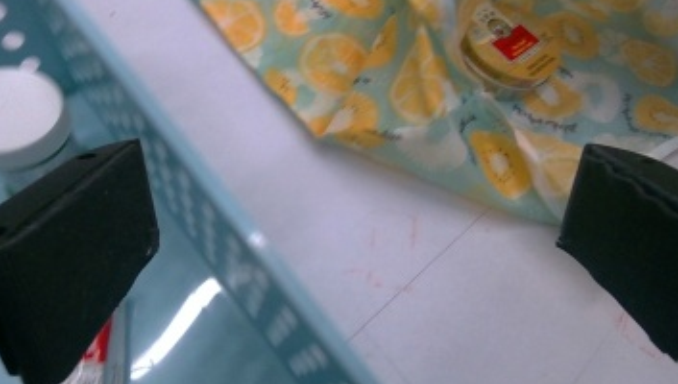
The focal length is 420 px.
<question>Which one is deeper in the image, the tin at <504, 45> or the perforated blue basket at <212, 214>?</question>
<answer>the tin</answer>
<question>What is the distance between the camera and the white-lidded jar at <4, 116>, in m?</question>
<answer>about 0.156m</answer>
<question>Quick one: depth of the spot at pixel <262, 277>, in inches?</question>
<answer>about 5.3in</answer>
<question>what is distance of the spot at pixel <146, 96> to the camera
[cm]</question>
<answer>about 14.1cm</answer>
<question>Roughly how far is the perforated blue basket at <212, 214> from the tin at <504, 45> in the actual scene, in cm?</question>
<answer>about 23.2cm</answer>
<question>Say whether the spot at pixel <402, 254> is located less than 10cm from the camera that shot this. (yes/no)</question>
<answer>no</answer>
